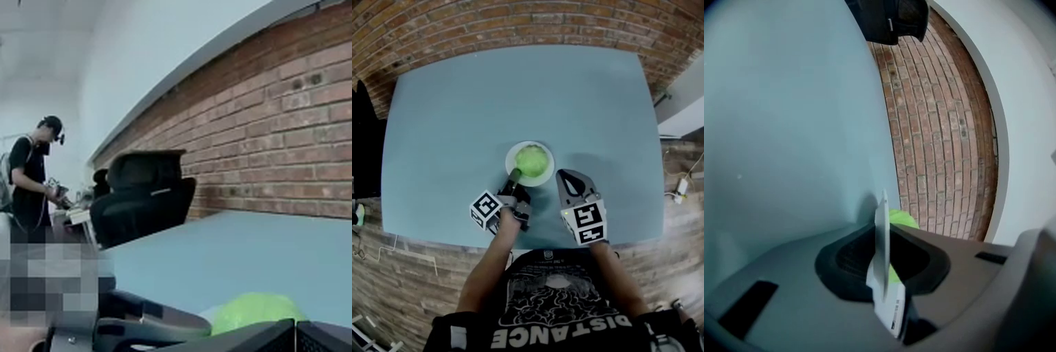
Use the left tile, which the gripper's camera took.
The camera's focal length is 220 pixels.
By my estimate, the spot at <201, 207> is 47.3 inches from the camera.
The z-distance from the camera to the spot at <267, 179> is 29.7 inches.
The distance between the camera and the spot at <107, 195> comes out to 33.6 inches.
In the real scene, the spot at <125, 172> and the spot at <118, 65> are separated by 51.4 inches, point to point.
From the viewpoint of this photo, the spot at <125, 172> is 34.7 inches away.
